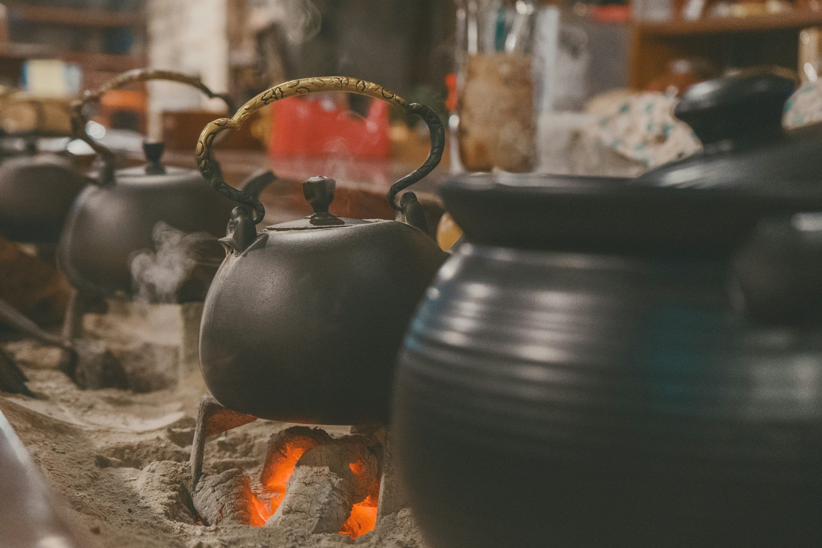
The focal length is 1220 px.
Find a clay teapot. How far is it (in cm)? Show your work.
Location: (313, 289)
Endpoints: (284, 420), (362, 82)
Size in the image = √((362 - 284)² + (420 - 82)²) = 347 px
Physical size ≈ 23.6 cm
Depth = focal length · physical size / size in the image = 1220 · 23.6 / 347 = 83.0 cm
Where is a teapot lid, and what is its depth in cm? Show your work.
Location: (320, 208)
Endpoints: (266, 228), (373, 221)
Size in the image = √((373 - 266)² + (228 - 221)²) = 107 px
Physical size ≈ 7.8 cm
Depth = focal length · physical size / size in the image = 1220 · 7.8 / 107 = 88.9 cm
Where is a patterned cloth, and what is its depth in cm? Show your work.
Location: (646, 131)
Endpoints: (599, 120), (700, 143)
Size in the image = √((700 - 599)² + (143 - 120)²) = 104 px
Physical size ≈ 12.8 cm
Depth = focal length · physical size / size in the image = 1220 · 12.8 / 104 = 150.2 cm
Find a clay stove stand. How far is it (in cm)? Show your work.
Location: (233, 419)
Endpoints: (197, 425), (399, 486)
Size in the image = √((399 - 197)² + (486 - 425)²) = 211 px
Physical size ≈ 16.1 cm
Depth = focal length · physical size / size in the image = 1220 · 16.1 / 211 = 93.1 cm
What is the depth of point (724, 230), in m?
0.610
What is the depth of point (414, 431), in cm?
65.5
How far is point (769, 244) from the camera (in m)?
0.605
